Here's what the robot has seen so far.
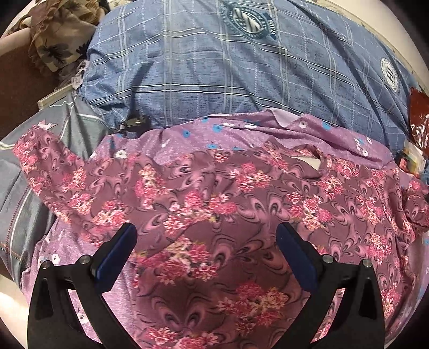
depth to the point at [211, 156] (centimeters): 24.1
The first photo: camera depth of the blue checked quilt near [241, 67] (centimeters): 30.6
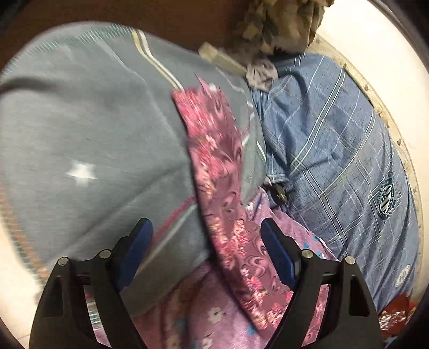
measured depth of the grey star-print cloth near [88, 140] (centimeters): 8.5
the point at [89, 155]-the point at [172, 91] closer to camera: point at [89, 155]
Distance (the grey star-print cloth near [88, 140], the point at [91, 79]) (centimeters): 4.9
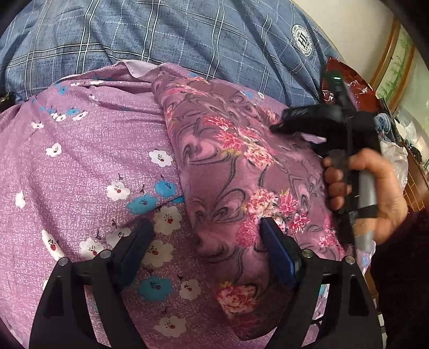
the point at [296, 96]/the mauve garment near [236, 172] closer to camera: mauve garment near [236, 172]
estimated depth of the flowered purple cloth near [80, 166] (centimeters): 12.0
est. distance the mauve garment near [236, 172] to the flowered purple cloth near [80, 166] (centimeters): 13.6
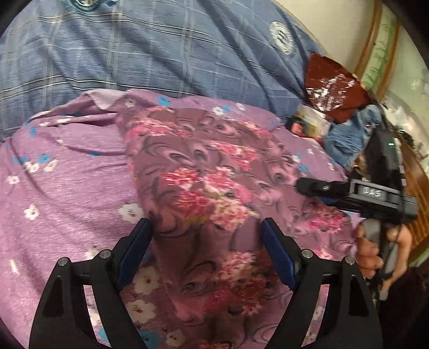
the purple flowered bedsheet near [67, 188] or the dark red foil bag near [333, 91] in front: purple flowered bedsheet
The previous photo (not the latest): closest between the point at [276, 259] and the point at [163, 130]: point at [276, 259]
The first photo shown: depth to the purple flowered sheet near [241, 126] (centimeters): 32.9
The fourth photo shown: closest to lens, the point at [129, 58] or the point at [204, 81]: point at [129, 58]
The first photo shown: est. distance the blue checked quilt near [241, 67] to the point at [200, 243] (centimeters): 35.4
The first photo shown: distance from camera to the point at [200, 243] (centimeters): 15.2
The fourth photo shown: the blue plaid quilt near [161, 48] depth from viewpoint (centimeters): 23.6
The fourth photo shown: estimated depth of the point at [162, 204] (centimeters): 11.1
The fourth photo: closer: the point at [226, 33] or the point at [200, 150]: point at [200, 150]
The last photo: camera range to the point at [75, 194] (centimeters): 13.4
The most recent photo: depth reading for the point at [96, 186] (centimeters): 15.1
